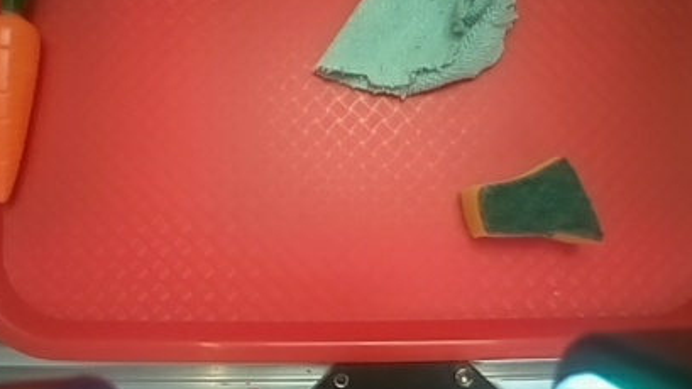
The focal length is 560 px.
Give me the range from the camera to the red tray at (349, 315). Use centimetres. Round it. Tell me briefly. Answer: The depth is 28 centimeters.
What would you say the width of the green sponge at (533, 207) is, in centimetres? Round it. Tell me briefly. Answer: Maybe 3 centimeters.
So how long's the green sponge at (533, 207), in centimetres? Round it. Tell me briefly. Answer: Around 6 centimeters long.
